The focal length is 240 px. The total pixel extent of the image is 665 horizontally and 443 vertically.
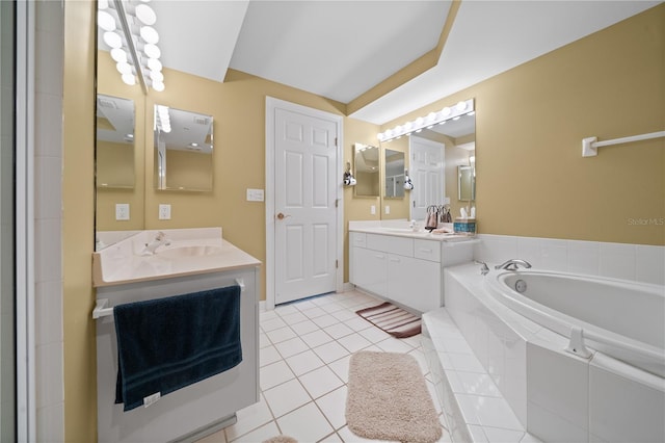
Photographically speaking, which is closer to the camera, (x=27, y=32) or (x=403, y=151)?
(x=27, y=32)

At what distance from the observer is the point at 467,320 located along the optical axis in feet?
5.00

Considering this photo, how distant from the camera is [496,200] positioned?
2.09 meters

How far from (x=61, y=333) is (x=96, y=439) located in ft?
1.95

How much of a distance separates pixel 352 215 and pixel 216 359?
2.32 metres

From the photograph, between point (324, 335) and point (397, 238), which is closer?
point (324, 335)

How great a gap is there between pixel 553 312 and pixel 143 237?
8.13 feet

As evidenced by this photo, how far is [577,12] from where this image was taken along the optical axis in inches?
56.0

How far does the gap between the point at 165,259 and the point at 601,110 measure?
9.14 ft

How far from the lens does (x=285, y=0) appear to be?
1.58 m

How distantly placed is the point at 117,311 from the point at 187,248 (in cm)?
87

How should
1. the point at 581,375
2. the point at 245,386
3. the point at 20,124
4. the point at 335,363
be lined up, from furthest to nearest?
the point at 335,363 > the point at 245,386 > the point at 581,375 > the point at 20,124

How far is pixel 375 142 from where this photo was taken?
10.8ft

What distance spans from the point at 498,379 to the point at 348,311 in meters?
1.43

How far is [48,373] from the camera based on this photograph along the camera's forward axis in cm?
58

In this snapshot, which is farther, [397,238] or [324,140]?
[324,140]

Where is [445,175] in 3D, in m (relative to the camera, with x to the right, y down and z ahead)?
(1.21, -0.50, 2.54)

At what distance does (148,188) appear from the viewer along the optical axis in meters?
1.86

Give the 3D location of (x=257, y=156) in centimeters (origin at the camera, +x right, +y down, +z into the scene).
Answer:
(-77, -67, 242)

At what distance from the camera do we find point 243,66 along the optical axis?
7.38 feet

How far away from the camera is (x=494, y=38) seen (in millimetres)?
1652

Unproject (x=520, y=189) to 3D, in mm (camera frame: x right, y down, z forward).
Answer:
(1537, -260, 1933)

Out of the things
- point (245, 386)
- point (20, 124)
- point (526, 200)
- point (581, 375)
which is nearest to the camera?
point (20, 124)
